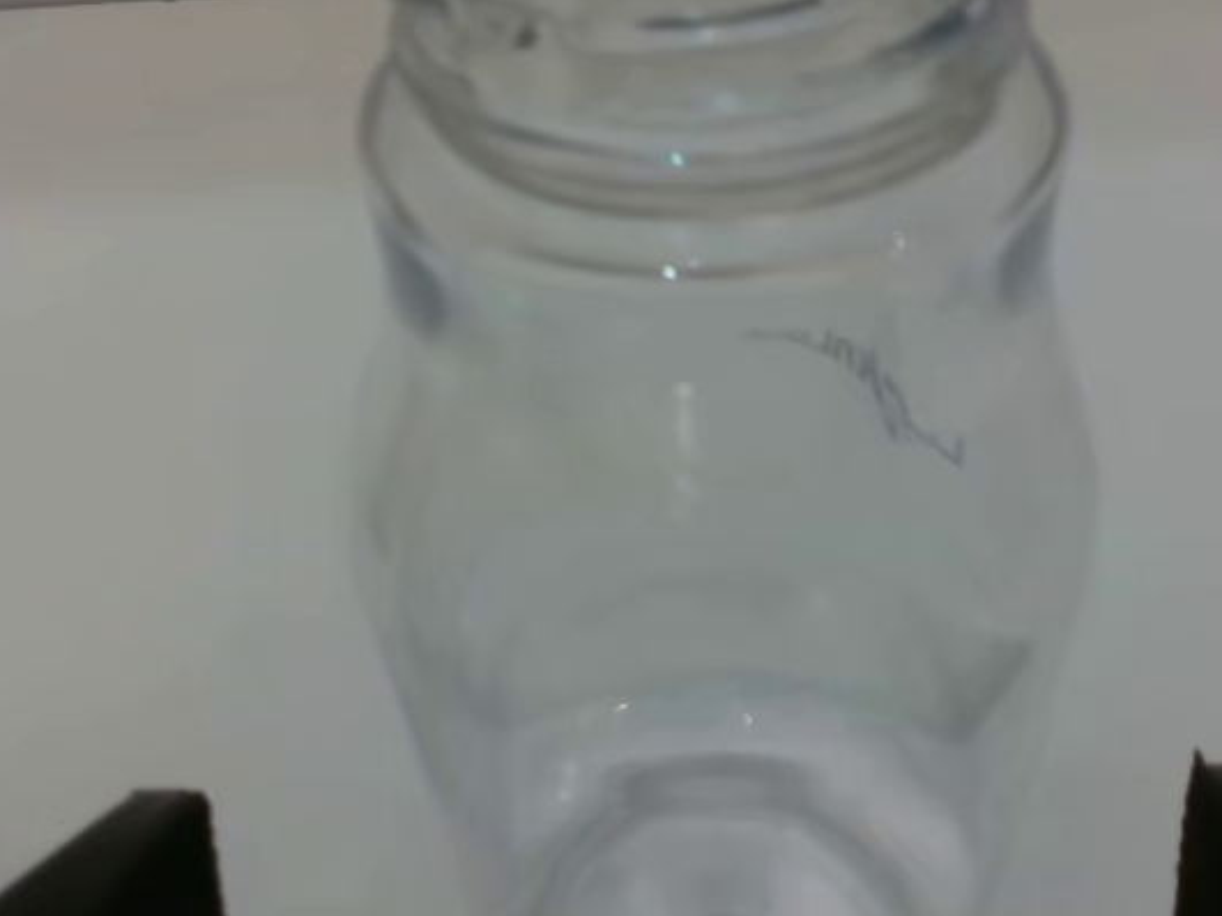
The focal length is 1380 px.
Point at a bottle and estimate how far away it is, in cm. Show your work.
Location: (709, 588)
Endpoints: (362, 492), (1094, 492)
Apparent span = 1094 − 362 = 732 px
Actual span ≈ 13.4 cm
Distance from the camera = focal length × actual span ÷ apparent span = 1380 × 13.4 ÷ 732 = 25.3 cm
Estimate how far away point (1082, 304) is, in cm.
28.8
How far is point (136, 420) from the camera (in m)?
0.283
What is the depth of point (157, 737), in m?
0.227
